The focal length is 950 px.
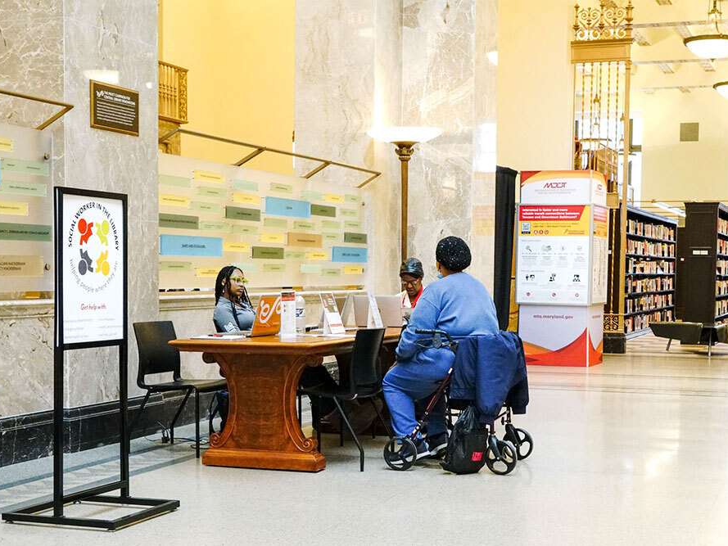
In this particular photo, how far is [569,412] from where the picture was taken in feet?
24.9

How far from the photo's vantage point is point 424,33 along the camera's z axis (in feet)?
32.4

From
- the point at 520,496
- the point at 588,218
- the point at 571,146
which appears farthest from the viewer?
the point at 571,146

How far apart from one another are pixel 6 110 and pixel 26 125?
170mm

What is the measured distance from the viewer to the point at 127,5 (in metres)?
6.10

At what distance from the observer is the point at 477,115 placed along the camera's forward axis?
9.80 meters

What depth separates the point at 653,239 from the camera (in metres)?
17.1

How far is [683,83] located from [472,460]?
2173 cm

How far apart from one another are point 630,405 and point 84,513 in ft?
16.8

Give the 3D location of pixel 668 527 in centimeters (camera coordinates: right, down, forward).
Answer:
(132, 110, 410)

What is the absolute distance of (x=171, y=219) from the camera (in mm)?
6765

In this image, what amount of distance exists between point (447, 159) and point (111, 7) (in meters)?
4.56

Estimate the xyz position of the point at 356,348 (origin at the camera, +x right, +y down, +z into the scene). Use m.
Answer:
(-0.04, 0.43, 5.40)

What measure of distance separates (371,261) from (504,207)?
296cm

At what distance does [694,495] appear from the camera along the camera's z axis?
4729 millimetres

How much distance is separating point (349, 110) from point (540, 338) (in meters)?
3.90

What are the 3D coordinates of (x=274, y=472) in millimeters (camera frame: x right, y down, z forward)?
(-492, 1101, 5260)

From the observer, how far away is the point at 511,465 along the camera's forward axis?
5281mm

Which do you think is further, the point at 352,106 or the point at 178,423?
the point at 352,106

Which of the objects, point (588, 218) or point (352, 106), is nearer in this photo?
point (352, 106)

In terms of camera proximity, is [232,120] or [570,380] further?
[232,120]

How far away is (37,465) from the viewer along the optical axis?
5344 mm

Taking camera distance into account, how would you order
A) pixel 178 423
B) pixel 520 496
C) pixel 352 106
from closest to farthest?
pixel 520 496, pixel 178 423, pixel 352 106
